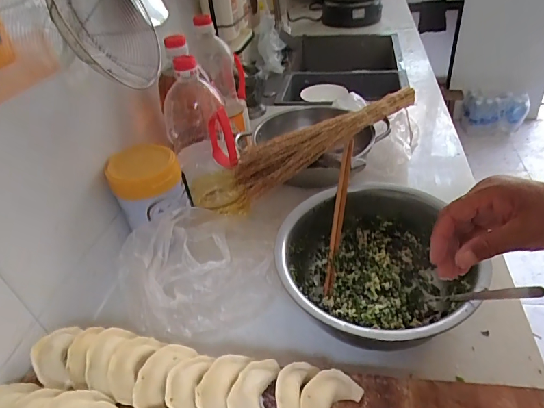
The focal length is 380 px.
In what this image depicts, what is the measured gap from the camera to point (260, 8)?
3.381ft

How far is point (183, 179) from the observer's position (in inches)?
23.64

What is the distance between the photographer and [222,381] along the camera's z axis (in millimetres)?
397

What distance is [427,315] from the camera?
50.5 cm

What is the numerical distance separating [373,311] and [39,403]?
1.189 ft

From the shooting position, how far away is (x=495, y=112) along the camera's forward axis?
2.10 metres

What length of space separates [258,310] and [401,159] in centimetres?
40.8

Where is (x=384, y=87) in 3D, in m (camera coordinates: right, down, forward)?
(0.348, -0.361, 1.164)

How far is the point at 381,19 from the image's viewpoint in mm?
1458

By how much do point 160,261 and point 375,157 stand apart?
1.541 feet

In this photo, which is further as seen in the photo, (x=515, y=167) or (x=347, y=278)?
(x=515, y=167)

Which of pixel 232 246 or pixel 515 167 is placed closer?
pixel 232 246

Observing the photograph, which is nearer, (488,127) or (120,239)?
(120,239)

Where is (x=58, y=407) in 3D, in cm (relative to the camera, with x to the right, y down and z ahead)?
(-20.5, 19.7, 38.6)

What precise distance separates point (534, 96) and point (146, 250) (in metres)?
2.46

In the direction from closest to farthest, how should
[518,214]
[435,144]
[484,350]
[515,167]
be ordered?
[518,214] < [484,350] < [435,144] < [515,167]

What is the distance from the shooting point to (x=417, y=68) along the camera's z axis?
1186mm

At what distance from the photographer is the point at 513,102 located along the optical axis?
210.6 cm

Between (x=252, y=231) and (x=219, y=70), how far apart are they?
1.017 ft

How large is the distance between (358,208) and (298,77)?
0.64m

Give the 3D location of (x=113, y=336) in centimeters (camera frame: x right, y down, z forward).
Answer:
(-17.9, 15.1, 45.2)

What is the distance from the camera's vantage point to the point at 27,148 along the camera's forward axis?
19.07 inches

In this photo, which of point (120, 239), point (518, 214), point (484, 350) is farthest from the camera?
point (120, 239)
